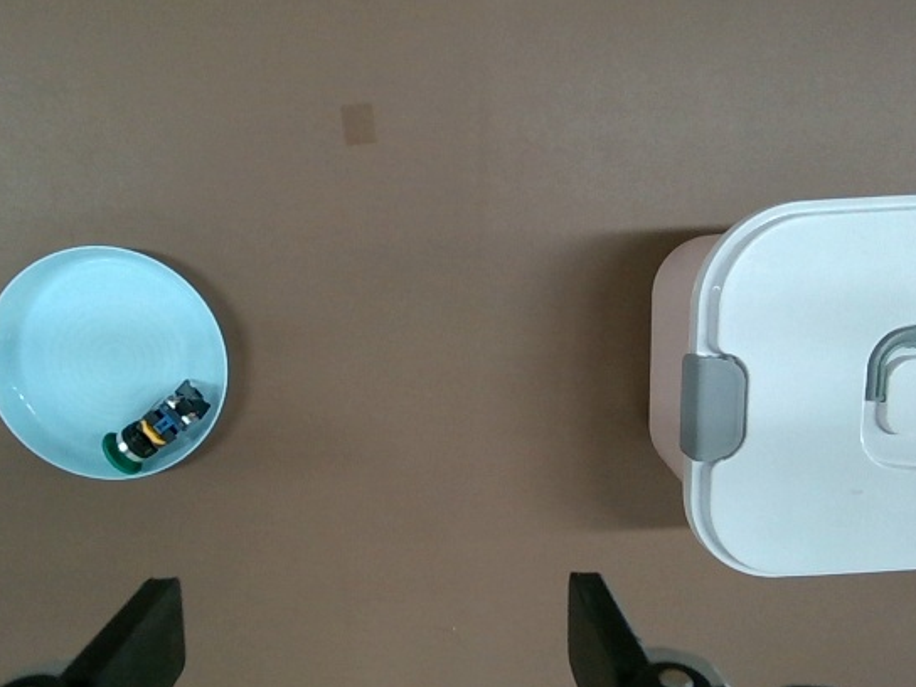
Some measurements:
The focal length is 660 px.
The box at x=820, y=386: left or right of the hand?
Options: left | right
right
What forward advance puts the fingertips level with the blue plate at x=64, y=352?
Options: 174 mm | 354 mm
354 mm
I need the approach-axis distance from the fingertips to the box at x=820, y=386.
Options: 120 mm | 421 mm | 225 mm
225 mm
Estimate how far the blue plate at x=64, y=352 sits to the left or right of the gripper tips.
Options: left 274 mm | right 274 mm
left 274 mm
